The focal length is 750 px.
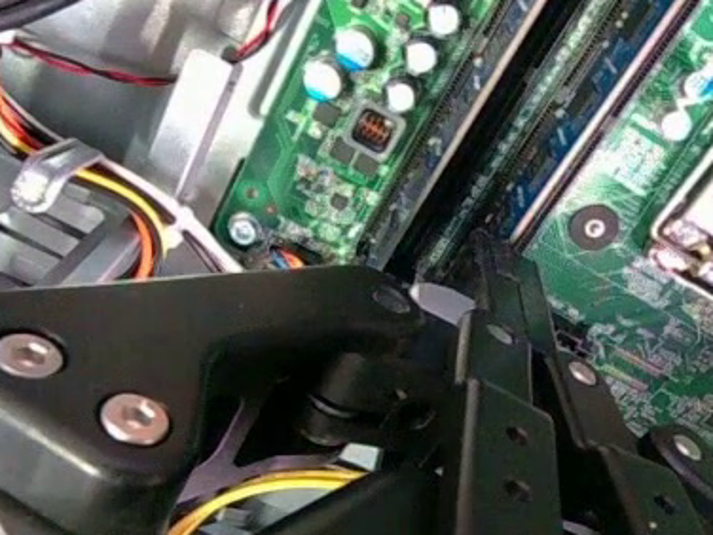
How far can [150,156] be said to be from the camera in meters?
0.190

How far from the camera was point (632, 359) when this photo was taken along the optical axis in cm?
19.4

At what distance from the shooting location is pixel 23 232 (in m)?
0.202

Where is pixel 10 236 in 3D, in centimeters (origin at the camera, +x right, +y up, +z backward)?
(-8.8, 0.7, -20.3)

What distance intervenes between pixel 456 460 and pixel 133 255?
0.105 metres

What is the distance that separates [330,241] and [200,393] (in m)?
0.108

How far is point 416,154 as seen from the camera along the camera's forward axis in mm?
166

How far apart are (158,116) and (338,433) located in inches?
4.40

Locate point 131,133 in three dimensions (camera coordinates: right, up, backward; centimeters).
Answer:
(-5.5, 3.3, -19.7)

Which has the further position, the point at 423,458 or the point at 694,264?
the point at 694,264

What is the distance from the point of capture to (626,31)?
0.156m

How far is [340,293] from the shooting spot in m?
0.117

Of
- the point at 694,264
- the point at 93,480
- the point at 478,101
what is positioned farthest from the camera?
the point at 694,264

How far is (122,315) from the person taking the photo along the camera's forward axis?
90 mm

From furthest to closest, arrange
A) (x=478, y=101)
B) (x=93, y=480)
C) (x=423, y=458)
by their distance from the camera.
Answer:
(x=478, y=101) > (x=423, y=458) > (x=93, y=480)

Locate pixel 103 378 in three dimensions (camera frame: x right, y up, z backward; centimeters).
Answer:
(-2.6, -1.2, -7.9)

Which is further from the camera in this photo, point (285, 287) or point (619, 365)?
point (619, 365)

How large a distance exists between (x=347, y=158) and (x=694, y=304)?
9.5 cm

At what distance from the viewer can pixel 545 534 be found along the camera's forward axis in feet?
0.252

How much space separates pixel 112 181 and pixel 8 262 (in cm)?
5.9

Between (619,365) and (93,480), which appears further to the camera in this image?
(619,365)

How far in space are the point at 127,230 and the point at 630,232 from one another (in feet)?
0.380

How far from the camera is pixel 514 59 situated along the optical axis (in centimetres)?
16.0
